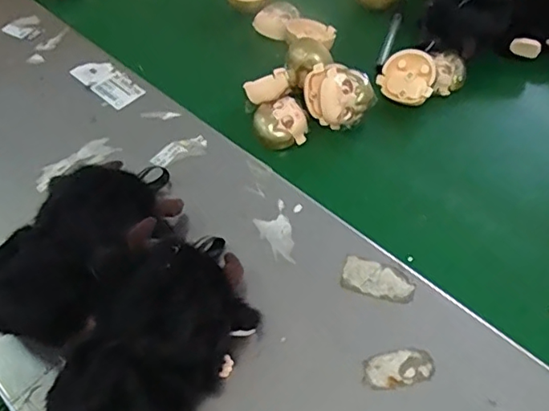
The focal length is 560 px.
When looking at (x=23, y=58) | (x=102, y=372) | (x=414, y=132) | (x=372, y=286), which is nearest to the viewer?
(x=102, y=372)

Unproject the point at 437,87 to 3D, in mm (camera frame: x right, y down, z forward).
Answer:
(147, -107, 504)

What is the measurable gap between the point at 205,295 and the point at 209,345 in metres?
0.030

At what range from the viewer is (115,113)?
490 mm

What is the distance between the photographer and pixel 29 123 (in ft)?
1.621

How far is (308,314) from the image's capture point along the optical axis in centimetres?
36.2

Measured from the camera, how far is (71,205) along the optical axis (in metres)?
0.368

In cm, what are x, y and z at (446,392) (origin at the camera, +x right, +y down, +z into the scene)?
(10.0, 10.9, 32.6)

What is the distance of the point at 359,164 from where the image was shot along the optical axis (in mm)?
471

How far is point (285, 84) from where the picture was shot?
1.596 ft

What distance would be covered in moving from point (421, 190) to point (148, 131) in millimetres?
230

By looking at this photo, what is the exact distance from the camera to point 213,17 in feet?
2.005

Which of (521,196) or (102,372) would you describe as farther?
(521,196)

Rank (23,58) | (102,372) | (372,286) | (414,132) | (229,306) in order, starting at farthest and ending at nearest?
(23,58)
(414,132)
(372,286)
(229,306)
(102,372)

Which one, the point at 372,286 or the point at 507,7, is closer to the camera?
the point at 372,286

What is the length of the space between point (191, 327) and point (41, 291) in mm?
96

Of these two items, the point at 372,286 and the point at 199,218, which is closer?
the point at 372,286

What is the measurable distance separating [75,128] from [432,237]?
0.306 m

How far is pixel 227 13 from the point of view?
0.606 meters

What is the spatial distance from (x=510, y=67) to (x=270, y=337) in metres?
0.347

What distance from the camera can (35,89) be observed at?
513mm

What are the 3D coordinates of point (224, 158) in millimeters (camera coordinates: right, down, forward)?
(-40, -37, 444)

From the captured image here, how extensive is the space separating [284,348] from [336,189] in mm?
156
